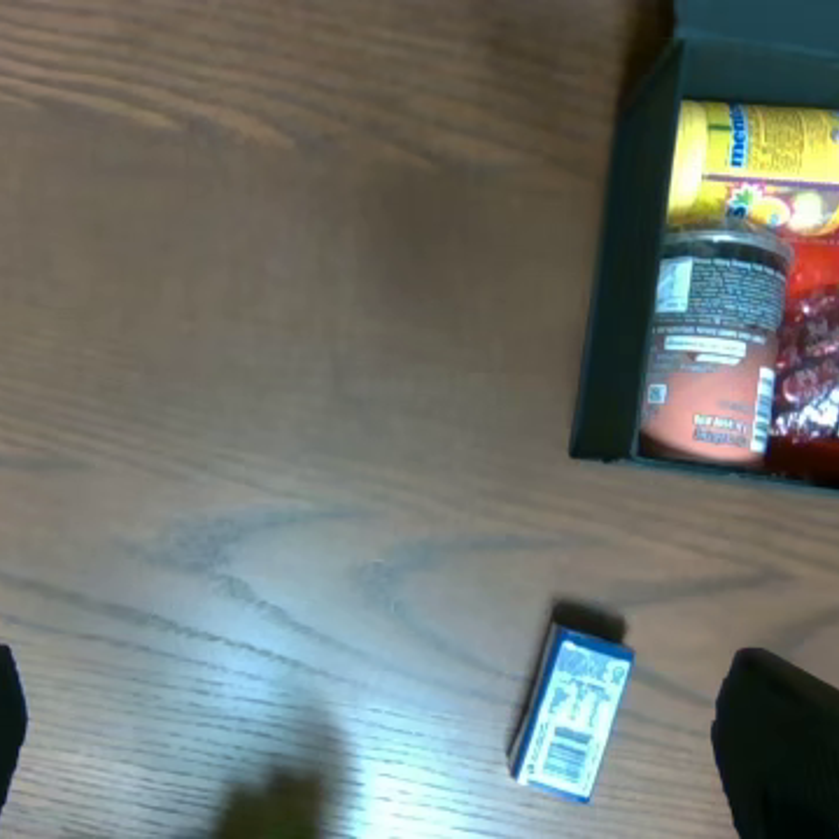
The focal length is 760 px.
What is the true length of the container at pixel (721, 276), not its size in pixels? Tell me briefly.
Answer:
The span of the container at pixel (721, 276) along its longest direction is 10.2 cm.
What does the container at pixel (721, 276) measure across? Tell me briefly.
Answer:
Width-wise, the container at pixel (721, 276) comes in at 5.2 cm.
